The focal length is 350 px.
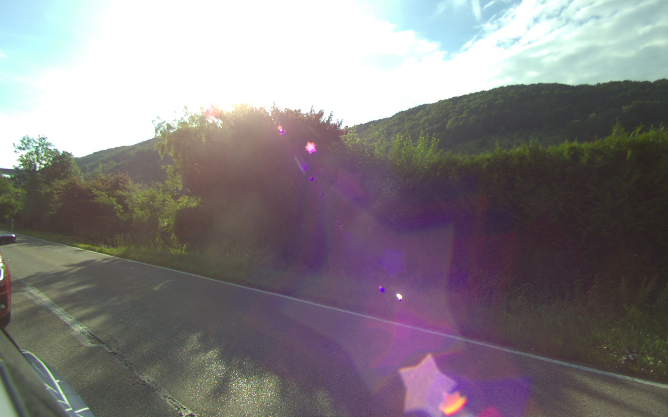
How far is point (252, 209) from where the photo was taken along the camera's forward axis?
49.8 ft

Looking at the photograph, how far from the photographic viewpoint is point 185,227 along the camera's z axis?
17.5 meters

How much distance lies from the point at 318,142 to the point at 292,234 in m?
3.88

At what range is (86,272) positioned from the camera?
8.97 metres

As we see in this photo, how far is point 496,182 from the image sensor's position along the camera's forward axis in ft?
27.0

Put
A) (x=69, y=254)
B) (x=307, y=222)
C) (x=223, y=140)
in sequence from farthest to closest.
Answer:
1. (x=223, y=140)
2. (x=69, y=254)
3. (x=307, y=222)

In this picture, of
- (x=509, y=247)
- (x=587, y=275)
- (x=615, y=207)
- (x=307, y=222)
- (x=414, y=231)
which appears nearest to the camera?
(x=615, y=207)

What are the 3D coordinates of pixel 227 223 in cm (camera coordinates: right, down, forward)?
(-400, 63, 1362)

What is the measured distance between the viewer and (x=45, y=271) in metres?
9.23

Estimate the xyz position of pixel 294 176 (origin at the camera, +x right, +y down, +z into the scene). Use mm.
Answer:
(-1349, -1157, 13490)

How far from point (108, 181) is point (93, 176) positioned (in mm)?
1533

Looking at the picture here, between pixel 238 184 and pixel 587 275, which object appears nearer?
pixel 587 275

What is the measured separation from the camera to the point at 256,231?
1493cm

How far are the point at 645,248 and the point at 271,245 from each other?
10.8m

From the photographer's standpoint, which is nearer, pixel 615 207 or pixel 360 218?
pixel 615 207

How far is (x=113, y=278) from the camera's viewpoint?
26.6 feet

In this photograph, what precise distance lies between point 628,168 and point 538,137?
173cm

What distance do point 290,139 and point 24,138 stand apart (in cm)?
5640

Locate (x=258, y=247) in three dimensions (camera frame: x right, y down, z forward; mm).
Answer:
(-2942, 1629, 14526)

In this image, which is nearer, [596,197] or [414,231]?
[596,197]

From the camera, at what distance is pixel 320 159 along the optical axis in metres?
13.2

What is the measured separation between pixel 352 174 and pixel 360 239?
80.5 inches

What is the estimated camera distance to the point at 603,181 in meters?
7.17
